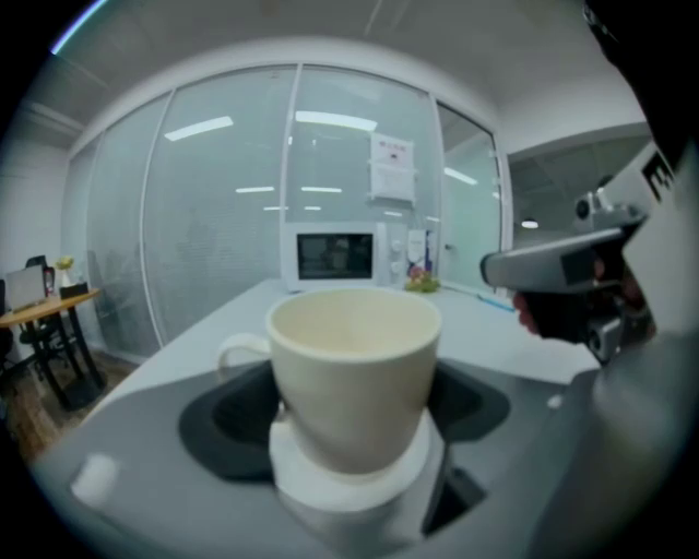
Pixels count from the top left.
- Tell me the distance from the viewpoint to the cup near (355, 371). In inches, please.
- 1.6 in
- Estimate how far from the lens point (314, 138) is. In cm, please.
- 78.2 cm
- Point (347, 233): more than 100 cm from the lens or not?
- no
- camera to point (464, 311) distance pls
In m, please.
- 0.399 m
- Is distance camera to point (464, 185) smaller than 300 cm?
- yes
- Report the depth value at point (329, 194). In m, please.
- 0.873 m
